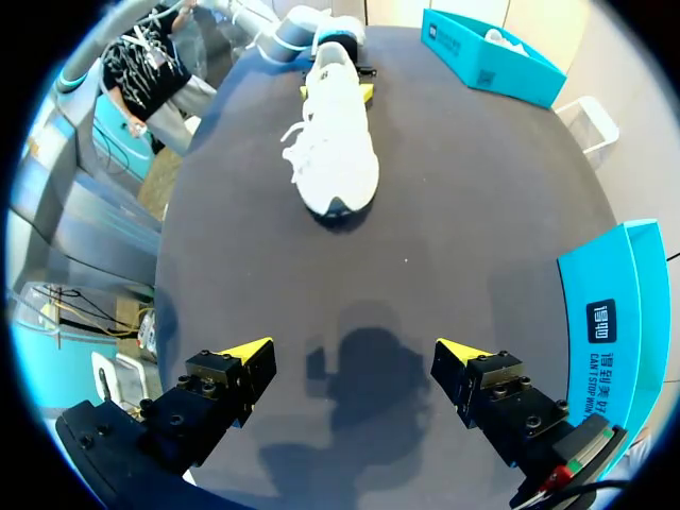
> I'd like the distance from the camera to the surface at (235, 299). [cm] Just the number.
25.2
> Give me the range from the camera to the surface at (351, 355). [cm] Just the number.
22.7
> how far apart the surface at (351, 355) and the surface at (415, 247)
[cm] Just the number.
14.3
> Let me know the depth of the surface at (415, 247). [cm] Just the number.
25.4
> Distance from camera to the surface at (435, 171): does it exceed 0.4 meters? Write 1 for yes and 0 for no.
0
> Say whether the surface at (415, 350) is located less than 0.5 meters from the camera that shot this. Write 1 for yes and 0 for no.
1
